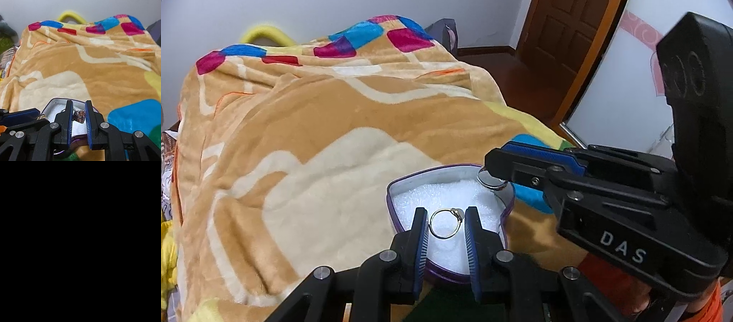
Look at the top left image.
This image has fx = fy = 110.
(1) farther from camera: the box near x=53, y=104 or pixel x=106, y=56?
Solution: Pixel x=106, y=56
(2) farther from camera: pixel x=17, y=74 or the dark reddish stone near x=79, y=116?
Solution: Pixel x=17, y=74
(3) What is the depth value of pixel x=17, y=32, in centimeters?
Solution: Around 144.4 cm
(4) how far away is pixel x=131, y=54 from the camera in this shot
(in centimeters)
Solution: Around 34.2 cm
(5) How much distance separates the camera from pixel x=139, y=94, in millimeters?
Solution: Around 186 mm
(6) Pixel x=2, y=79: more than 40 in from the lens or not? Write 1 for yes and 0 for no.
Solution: 0
